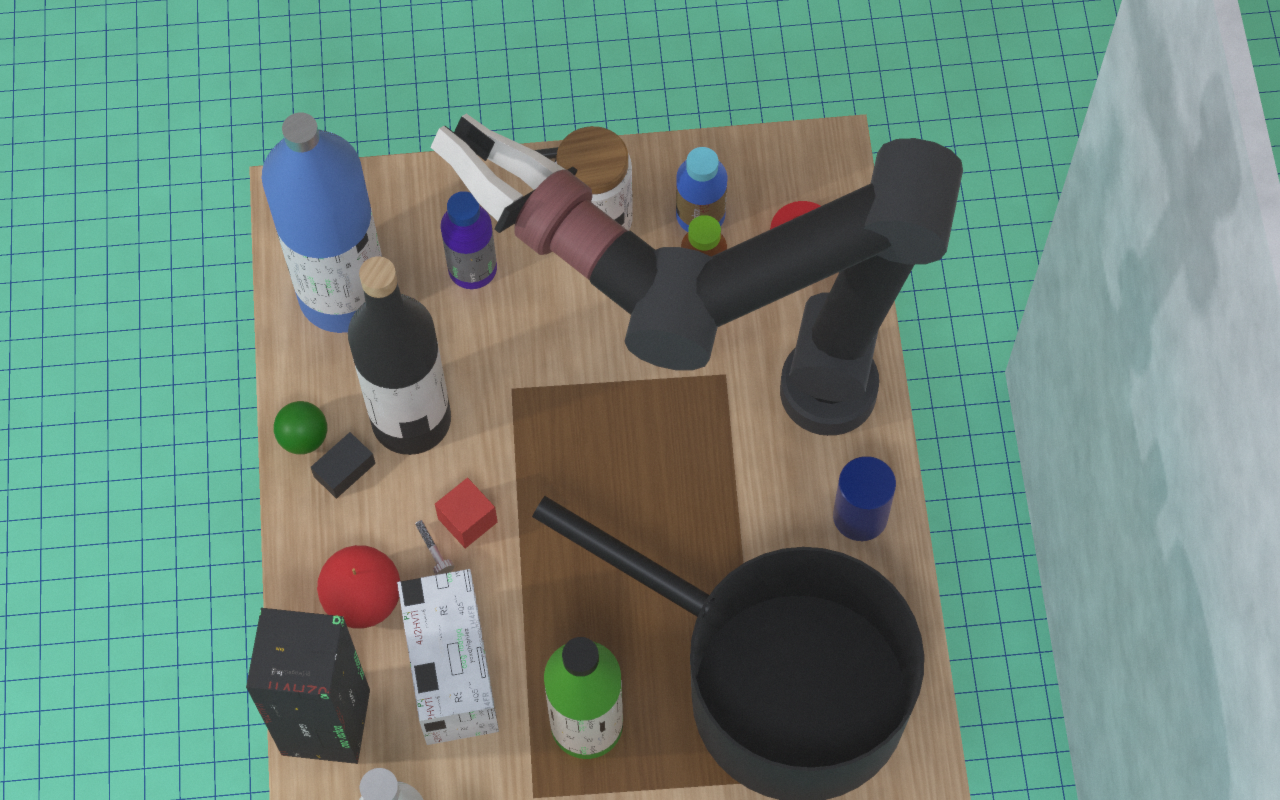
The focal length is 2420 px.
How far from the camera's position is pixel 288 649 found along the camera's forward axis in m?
1.98

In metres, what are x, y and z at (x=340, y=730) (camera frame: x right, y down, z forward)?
(-0.254, 0.280, 2.051)

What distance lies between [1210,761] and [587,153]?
31.49 inches

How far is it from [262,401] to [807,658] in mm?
570

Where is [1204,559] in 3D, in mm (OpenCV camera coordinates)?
(505, 143, 2166)

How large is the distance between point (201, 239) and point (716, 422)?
3.609ft

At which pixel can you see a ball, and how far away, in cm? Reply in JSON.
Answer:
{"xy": [300, 427], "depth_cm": 222.7}

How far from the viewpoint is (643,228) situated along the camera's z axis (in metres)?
2.36

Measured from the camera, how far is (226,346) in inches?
121.21

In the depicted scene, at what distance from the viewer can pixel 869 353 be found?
2179 mm

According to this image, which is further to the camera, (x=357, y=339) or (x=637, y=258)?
(x=357, y=339)

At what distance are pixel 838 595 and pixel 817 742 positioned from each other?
13.4cm

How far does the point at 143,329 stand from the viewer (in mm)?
3089

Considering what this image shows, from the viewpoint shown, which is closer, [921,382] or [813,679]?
[813,679]

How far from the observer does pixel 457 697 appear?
209.1 cm

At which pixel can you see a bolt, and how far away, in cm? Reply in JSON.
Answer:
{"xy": [434, 551], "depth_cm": 221.4}

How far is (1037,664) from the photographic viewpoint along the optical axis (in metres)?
2.90

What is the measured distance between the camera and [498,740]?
2154 millimetres

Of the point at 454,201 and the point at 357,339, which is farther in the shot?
the point at 454,201
